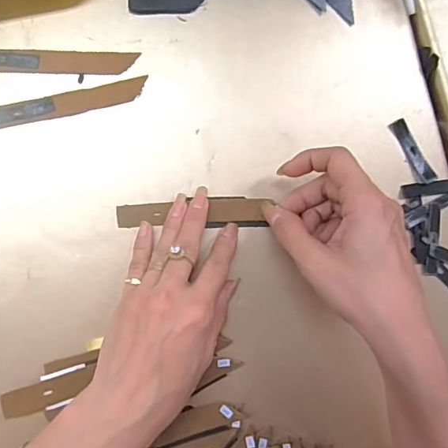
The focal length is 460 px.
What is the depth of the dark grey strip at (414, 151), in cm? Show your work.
Opposite edges: (393, 122), (429, 182)
True span ~ 5.4 cm
Span in pixels = sqrt((429 - 393)**2 + (182 - 122)**2) = 70 px
Distance = focal length * true span / span in pixels = 460 * 5.4 / 70 = 35.5 cm
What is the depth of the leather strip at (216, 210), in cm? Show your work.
Opposite edges: (116, 212), (263, 212)
True span ~ 10.7 cm
Span in pixels = 263 - 116 = 147 px
Distance = focal length * true span / span in pixels = 460 * 10.7 / 147 = 33.5 cm
